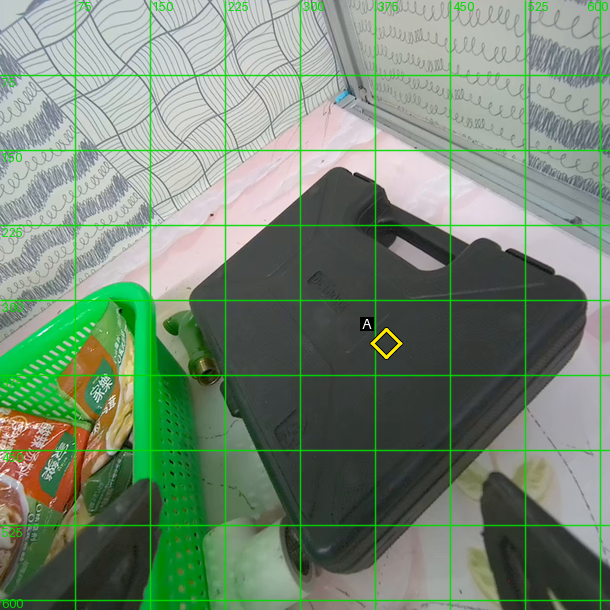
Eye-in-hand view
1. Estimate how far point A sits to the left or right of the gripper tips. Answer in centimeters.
right: 4.0
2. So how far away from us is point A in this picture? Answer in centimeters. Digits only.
19.7
